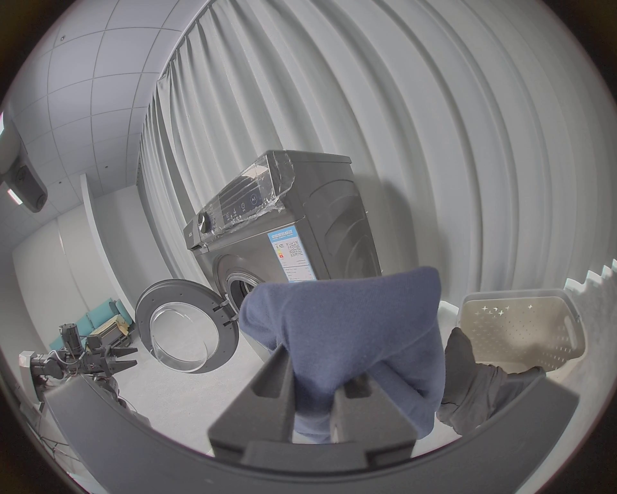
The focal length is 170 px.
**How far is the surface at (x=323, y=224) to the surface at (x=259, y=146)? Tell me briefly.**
Close to 775 mm.

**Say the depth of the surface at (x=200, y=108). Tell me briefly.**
951 mm.

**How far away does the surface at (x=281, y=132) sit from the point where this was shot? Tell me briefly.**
746 mm.

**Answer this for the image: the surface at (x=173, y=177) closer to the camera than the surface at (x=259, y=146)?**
No

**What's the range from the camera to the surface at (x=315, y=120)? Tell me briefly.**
Approximately 644 mm.

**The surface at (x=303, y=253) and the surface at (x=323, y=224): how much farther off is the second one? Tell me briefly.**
Just about 46 mm.

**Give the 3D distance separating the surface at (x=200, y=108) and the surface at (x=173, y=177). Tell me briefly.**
About 858 mm apart.

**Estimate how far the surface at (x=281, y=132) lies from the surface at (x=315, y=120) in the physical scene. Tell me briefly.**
The distance is about 198 mm.

